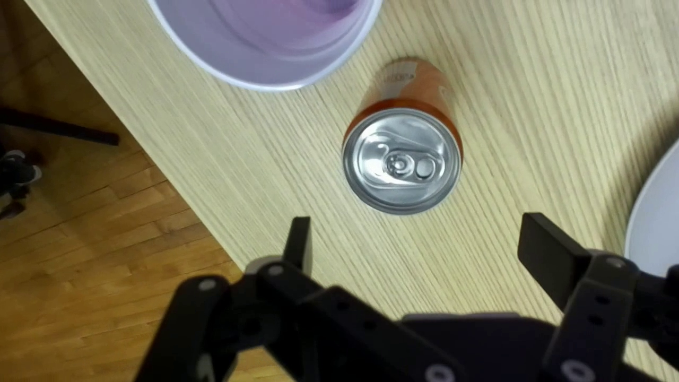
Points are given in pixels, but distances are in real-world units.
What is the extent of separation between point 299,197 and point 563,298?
22.0cm

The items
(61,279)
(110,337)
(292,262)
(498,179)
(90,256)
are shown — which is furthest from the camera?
(110,337)

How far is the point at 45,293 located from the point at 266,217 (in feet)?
6.04

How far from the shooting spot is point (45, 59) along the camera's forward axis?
1121 millimetres

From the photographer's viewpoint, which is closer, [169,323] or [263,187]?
[169,323]

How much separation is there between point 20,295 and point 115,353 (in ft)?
1.56

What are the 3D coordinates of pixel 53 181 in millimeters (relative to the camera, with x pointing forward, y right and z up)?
(1343, -1003, 17)

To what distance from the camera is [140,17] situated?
10.71 inches

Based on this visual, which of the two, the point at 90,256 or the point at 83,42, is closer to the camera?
the point at 83,42

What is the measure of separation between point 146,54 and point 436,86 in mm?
215

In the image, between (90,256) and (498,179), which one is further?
(90,256)

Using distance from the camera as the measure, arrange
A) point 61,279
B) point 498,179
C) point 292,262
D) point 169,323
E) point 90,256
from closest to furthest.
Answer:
1. point 169,323
2. point 292,262
3. point 498,179
4. point 90,256
5. point 61,279

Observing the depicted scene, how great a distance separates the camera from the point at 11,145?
1.30m

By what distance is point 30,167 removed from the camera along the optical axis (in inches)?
48.01

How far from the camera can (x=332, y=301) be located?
0.301 ft

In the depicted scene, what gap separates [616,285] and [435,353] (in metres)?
0.06

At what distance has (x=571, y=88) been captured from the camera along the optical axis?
0.795ft

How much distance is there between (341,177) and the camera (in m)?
0.30

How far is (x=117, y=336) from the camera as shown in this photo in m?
1.71

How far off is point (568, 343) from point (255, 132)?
0.26 metres

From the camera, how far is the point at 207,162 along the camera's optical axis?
0.32 metres

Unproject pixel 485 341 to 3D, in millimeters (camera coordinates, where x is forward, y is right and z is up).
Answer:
(86, 31, -34)

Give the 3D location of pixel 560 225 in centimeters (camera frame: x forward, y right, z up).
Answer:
(28.7, 16.1, -2.9)
